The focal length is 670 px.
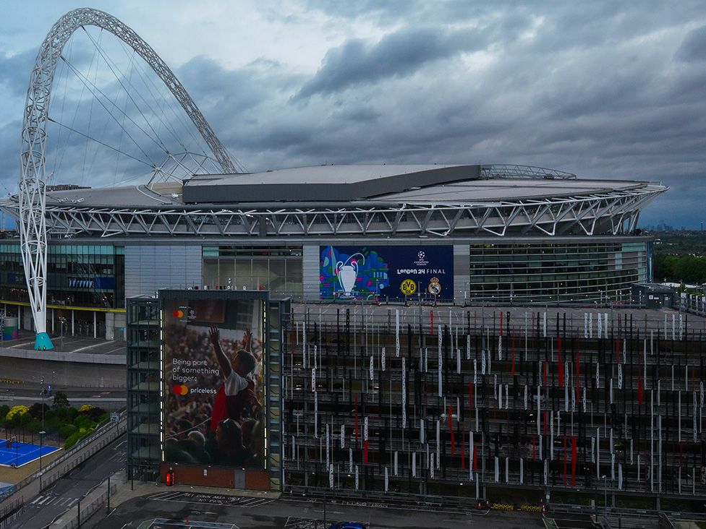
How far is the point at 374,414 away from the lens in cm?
4287

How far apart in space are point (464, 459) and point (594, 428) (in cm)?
799

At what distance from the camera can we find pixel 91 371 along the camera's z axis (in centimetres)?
7180

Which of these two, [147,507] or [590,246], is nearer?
[147,507]

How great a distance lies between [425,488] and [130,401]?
20153 mm

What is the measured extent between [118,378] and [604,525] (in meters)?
51.9

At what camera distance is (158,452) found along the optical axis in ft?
146

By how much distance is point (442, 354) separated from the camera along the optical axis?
4156 centimetres

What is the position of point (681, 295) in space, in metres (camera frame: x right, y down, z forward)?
(24.27, 2.28, 49.96)

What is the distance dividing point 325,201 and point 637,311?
40.0 m

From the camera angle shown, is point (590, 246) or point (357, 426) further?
point (590, 246)

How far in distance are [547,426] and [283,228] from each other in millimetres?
46158

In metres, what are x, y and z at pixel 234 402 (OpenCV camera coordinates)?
(-7.64, 8.90, 42.97)

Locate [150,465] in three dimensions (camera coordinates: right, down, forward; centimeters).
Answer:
(-1346, 1332, 4432)

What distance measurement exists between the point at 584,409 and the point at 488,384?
572cm

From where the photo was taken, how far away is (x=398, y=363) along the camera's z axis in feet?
142

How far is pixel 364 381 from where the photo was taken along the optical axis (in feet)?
139

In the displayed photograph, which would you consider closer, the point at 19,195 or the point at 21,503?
the point at 21,503

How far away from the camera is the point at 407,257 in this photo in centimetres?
7254

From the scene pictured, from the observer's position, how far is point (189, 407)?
43.7m

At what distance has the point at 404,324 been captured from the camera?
1698 inches
